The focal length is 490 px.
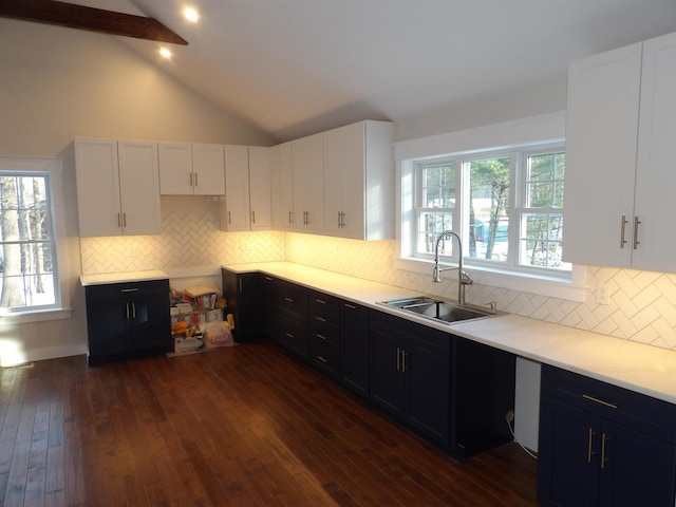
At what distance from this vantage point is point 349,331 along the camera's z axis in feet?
13.2

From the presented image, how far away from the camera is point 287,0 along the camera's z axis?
10.8 ft

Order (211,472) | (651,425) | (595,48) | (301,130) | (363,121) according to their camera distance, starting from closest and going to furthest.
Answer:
(651,425) → (595,48) → (211,472) → (363,121) → (301,130)

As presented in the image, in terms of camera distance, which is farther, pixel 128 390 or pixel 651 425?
pixel 128 390

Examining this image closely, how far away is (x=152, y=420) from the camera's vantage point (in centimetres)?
371

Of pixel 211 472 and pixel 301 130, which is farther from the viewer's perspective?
pixel 301 130

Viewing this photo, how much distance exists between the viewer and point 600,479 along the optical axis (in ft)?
7.27

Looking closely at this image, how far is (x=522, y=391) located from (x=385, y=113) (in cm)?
245

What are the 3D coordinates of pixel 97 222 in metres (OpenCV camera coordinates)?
(-2.47, -0.32, 5.08)

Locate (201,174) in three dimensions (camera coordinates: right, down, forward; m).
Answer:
(-1.54, -0.88, 5.55)

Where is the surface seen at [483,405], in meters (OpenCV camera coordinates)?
(0.92, 0.96, 3.13)

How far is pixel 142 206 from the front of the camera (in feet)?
17.3

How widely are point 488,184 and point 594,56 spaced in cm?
137

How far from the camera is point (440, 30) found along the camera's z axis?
9.65 feet

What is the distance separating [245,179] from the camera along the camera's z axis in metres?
5.80

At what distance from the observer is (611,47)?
2.48m

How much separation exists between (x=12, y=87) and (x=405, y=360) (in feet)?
15.3

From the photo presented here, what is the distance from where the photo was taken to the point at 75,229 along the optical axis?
529 centimetres

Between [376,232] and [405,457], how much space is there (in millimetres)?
1884

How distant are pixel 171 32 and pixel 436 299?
3.46 m

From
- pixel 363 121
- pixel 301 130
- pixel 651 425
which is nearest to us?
pixel 651 425

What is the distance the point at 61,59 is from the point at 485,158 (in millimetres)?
4388
